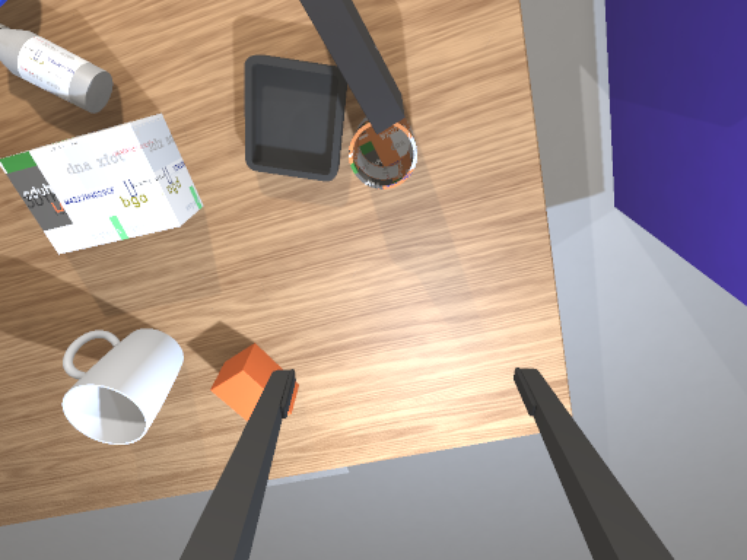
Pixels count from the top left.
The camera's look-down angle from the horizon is 61°.
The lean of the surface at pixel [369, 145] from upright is 89°.
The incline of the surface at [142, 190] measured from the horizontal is 0°.
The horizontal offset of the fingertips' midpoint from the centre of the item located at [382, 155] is 2.0 cm.
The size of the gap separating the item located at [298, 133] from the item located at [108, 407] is 27.5 cm.
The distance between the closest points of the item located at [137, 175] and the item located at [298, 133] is 7.5 cm.
